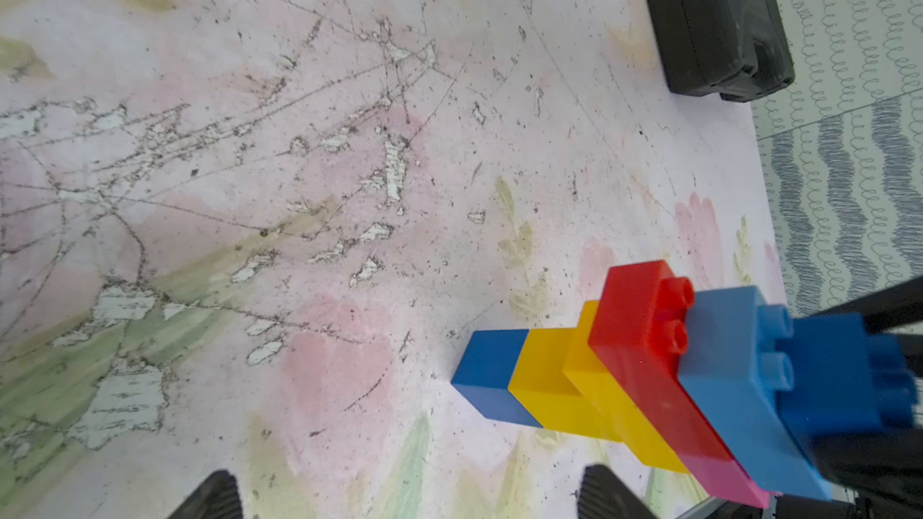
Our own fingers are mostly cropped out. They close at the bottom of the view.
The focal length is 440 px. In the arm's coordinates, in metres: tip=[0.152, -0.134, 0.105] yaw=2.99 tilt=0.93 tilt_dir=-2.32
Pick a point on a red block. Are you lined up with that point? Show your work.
Red block: at (641, 379)
Spot straight below the gripper: (260, 438)
Error right in the picture ≈ 0.084 m
Error up in the picture ≈ 0.021 m
Picture right, in the arm's axes = (cos(yaw), sin(yaw)) = (cos(2.99), sin(2.99)) = (-0.989, 0.151)
Picture up, in the arm's axes = (-sin(yaw), cos(yaw)) = (-0.151, -0.989)
Move = error right * picture right + error up * picture up = 0.084 * (-0.989, 0.151) + 0.021 * (-0.151, -0.989) = (-0.086, -0.008) m
Target = tip + move = (0.152, -0.134) + (-0.086, -0.008) = (0.066, -0.142) m
Distance to move = sqrt((-0.086)^2 + (-0.008)^2) = 0.086 m
Lined up (within 0.02 m)? 0.086 >= 0.02, so no
